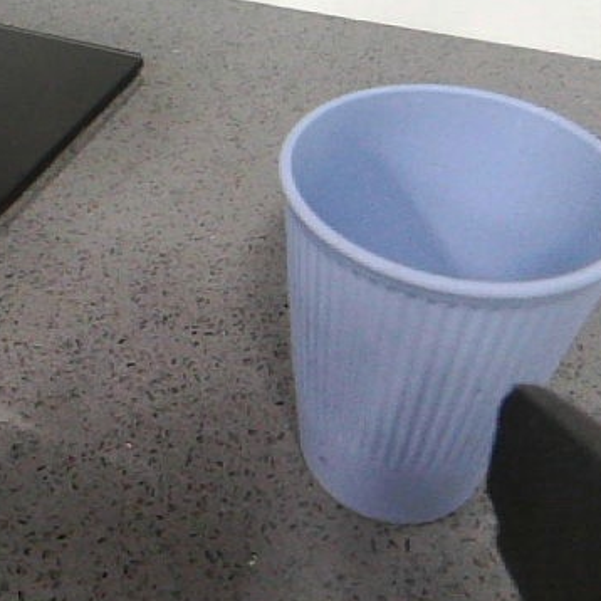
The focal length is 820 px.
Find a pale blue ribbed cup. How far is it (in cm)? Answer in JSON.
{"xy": [462, 224], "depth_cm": 23.6}
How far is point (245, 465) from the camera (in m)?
0.255
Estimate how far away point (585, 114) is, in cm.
41.3
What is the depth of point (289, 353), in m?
0.292
